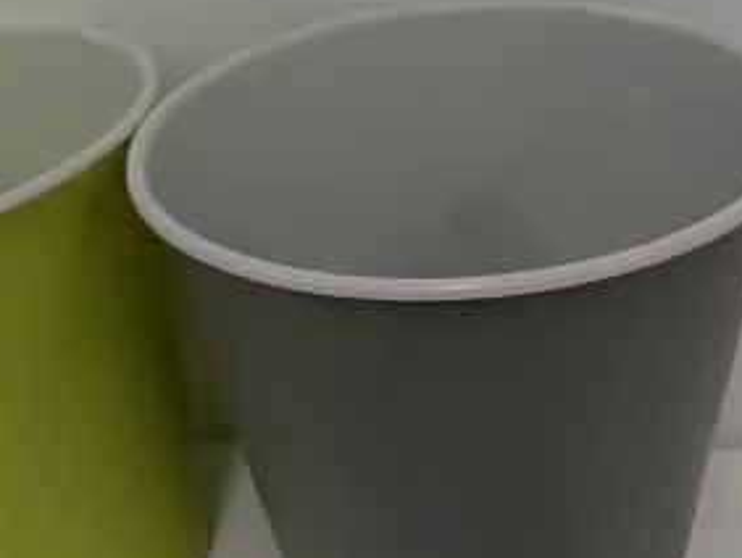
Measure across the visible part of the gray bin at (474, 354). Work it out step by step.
Real size ~ 17.2 cm
Opposite edges: (185, 281), (713, 427)
Size in the image = sqrt((713 - 185)**2 + (427 - 281)**2) = 548 px
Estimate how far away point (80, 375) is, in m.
0.36
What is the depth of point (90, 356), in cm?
35.6
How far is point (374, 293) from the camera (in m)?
0.25
